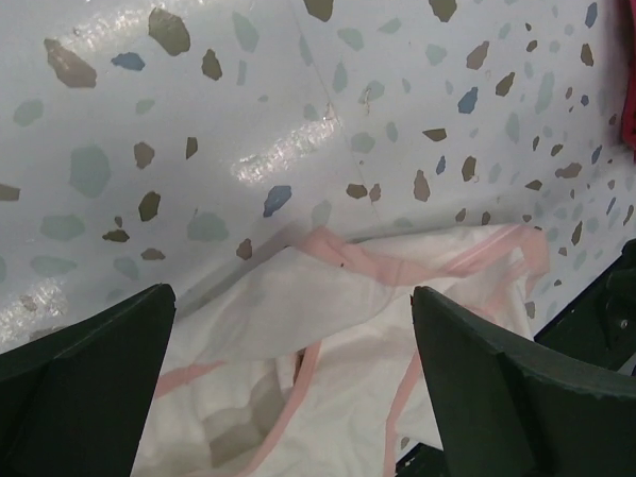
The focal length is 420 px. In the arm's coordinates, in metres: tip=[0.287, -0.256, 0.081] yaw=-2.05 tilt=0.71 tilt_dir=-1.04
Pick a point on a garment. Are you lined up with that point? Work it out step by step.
Garment: at (231, 412)
Spot straight below the gripper: (239, 242)
Error right in the picture ~ -0.008 m
Error up in the picture ~ -0.101 m
Picture right, in the arm's axes = (cos(yaw), sin(yaw)) = (cos(-2.05), sin(-2.05)) = (-0.461, -0.887)
Picture up, in the arm's axes = (-sin(yaw), cos(yaw)) = (0.887, -0.461)
Move = error right * picture right + error up * picture up = -0.008 * (-0.461, -0.887) + (-0.101) * (0.887, -0.461) = (-0.086, 0.054) m
Goal = tip + move = (0.287, -0.256) + (-0.086, 0.054) = (0.201, -0.202) m
Distance to move = sqrt((-0.086)**2 + 0.054**2) = 0.102 m
Lined up (within 0.02 m)? 0.102 >= 0.02, so no
